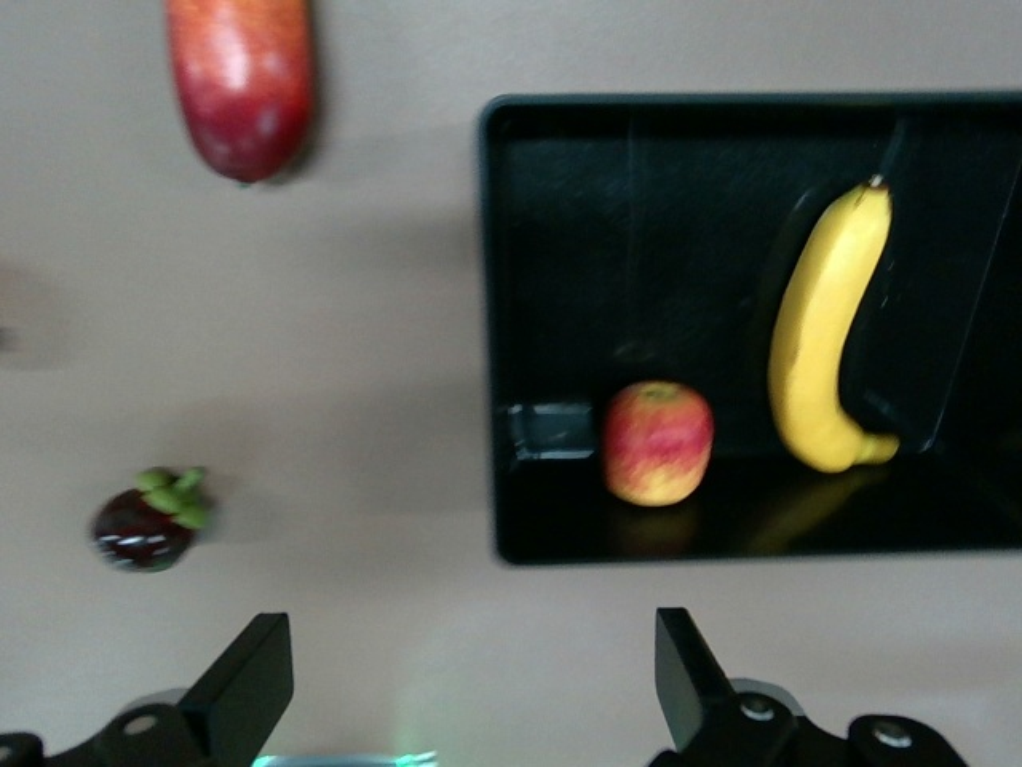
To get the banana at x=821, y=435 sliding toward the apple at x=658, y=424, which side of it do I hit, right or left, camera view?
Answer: Right
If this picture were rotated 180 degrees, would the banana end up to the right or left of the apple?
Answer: Left
